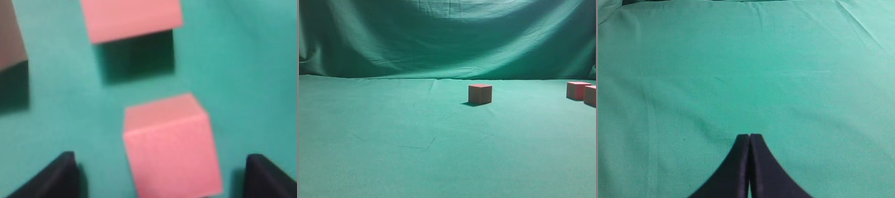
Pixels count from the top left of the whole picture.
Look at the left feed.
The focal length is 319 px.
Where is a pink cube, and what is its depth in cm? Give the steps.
Location: (172, 150)
Edge pixels: (129, 162), (213, 141)
Size in the image = sqrt((213 - 129)^2 + (162 - 141)^2) = 87 px
Actual size: about 3.0 cm
Distance = focal length * actual size / size in the image = 319 * 3.0 / 87 = 11.0 cm
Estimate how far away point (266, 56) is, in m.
0.136
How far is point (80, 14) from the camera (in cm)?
12.5
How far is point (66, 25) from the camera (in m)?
0.125
